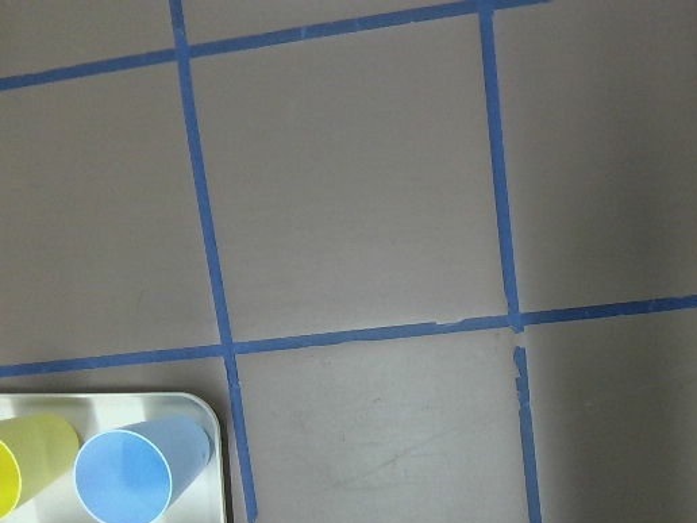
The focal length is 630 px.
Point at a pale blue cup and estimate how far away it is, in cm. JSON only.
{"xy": [133, 469], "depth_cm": 51.1}
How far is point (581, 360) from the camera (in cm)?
49.7
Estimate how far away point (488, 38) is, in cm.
47.3
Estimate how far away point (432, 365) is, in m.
0.51
